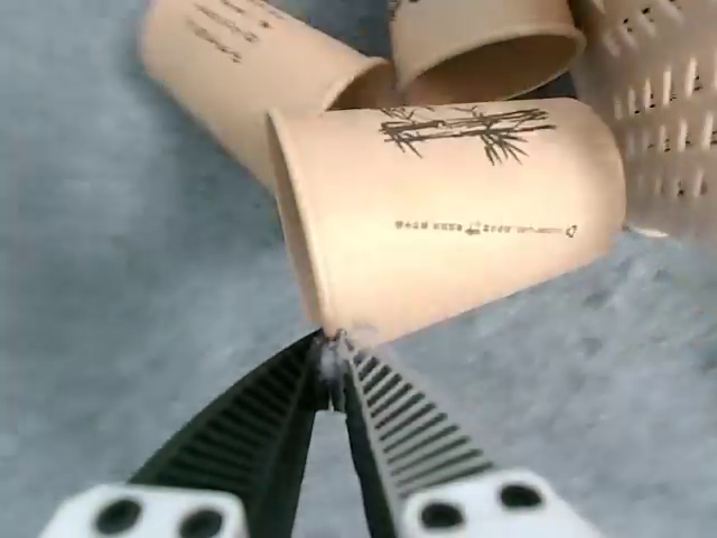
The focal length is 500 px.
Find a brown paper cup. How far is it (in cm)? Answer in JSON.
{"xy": [232, 58], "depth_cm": 18.8}
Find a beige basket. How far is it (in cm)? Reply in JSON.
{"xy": [645, 73], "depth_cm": 15.2}
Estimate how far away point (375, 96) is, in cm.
18.9
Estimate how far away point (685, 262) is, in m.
0.224
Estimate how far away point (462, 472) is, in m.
0.081
